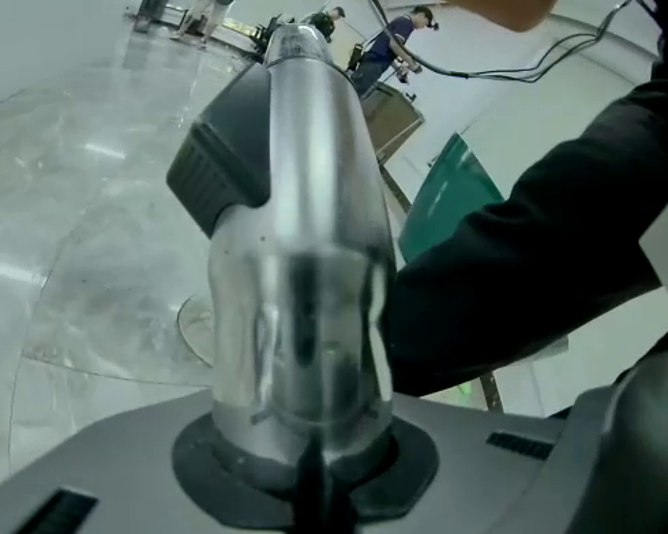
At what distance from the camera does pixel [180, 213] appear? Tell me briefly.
The z-distance from the camera to pixel [180, 213] is 0.388 metres.
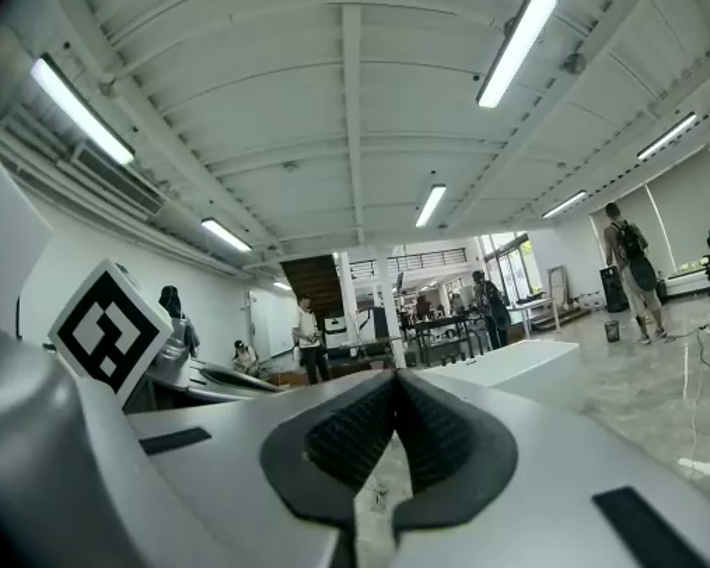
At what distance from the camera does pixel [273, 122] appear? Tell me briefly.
The z-distance from the camera to pixel [273, 122] is 1.617 metres.
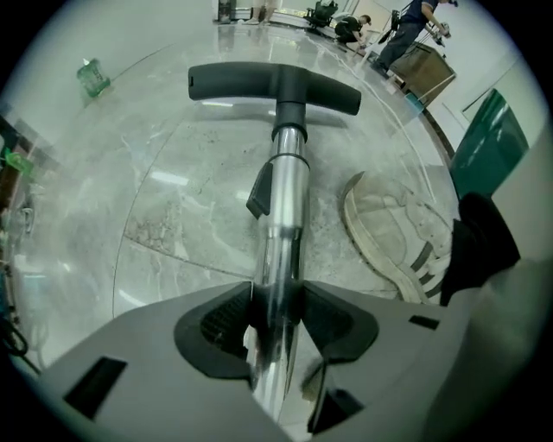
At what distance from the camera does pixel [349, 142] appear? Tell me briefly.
The z-distance from the camera to pixel [349, 142] is 0.194 metres.
